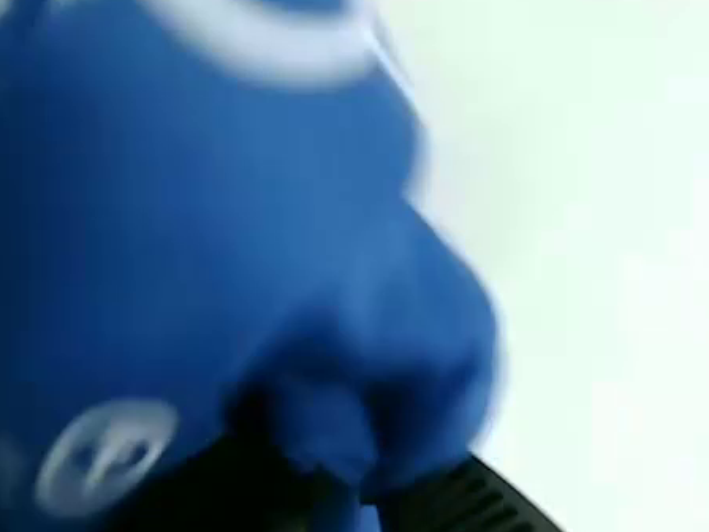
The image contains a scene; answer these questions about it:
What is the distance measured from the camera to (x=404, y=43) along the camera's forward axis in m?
0.14

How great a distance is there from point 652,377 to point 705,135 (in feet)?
0.16

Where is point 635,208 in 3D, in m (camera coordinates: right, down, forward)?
(0.055, -0.011, 0.139)

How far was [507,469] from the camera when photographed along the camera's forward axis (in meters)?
0.16

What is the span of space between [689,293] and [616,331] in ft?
0.05

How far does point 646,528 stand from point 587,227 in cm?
7.1

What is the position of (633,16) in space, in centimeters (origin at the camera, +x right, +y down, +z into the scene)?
(5.1, -4.5, 13.2)

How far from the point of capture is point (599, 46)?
5.26 inches

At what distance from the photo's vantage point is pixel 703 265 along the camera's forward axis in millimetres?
140

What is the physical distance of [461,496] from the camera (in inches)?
4.06

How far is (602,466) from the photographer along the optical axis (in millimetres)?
153

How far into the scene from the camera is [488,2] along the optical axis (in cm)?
13.4

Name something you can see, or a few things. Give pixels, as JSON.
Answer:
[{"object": "blue shirt", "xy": [185, 211]}]

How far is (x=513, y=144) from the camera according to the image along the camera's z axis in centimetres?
14.0

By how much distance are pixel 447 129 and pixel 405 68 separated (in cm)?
1.4
